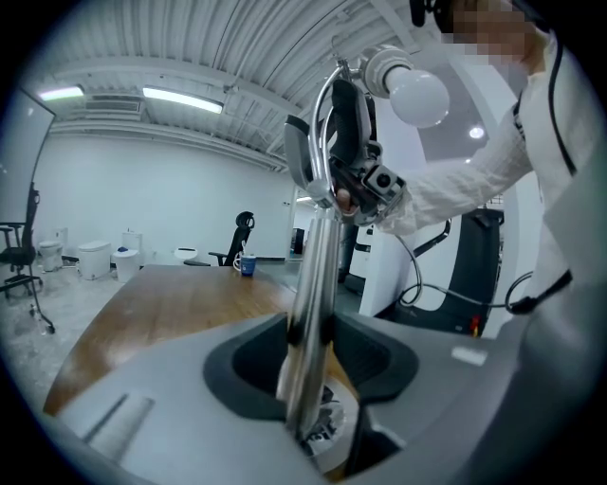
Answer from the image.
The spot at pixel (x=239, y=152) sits 7 ft from the camera.
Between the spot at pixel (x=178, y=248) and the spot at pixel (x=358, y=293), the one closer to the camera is the spot at pixel (x=358, y=293).
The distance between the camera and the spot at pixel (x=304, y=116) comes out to 5 ft.
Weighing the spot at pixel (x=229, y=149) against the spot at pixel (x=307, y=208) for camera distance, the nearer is the spot at pixel (x=229, y=149).
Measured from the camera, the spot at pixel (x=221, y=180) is 8 ft away.
